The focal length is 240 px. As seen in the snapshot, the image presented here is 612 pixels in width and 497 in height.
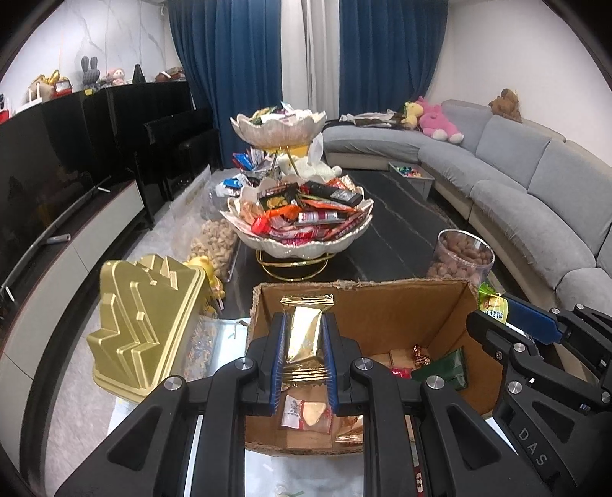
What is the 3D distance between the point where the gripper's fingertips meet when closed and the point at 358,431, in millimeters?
174

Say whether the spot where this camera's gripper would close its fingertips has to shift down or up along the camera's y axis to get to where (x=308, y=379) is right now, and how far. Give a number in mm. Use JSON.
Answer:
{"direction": "down", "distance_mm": 19}

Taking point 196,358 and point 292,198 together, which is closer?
point 196,358

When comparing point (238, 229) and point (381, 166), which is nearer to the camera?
point (238, 229)

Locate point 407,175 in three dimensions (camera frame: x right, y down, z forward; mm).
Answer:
(742, -602, 1489)

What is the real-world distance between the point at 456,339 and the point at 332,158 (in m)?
1.676

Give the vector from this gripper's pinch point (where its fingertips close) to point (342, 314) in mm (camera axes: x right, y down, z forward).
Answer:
(41, 22, 110)

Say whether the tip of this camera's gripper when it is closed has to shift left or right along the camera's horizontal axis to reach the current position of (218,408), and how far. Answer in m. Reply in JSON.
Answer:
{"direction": "left", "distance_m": 0.023}

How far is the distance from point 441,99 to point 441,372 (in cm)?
297.8

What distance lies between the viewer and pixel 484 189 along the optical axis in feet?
2.861

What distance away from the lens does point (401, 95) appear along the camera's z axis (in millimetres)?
1917

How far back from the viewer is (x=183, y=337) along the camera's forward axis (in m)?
0.234

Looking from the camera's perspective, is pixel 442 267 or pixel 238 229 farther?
pixel 238 229

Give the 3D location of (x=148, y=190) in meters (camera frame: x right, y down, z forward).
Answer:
(-1.133, -0.507, 1.404)

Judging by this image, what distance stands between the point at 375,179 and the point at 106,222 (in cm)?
136.8

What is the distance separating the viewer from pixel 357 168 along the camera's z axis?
1696 mm

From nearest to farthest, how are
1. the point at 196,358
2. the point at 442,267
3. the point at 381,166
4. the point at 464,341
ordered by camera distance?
the point at 464,341
the point at 196,358
the point at 442,267
the point at 381,166

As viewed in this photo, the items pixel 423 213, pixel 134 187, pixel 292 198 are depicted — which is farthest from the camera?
pixel 134 187

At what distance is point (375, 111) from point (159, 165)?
2.146 m

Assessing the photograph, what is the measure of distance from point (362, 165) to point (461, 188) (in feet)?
2.626

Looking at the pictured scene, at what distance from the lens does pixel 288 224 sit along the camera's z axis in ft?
1.307

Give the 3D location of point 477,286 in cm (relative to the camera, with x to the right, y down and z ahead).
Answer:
(25.4, 3.9, 27.3)

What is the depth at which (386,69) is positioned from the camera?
1.745m

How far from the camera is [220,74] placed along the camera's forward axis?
1.681 meters

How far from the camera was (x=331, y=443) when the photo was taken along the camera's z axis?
21.2cm

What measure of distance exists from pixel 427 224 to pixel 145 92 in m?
2.102

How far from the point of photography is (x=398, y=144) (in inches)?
60.00
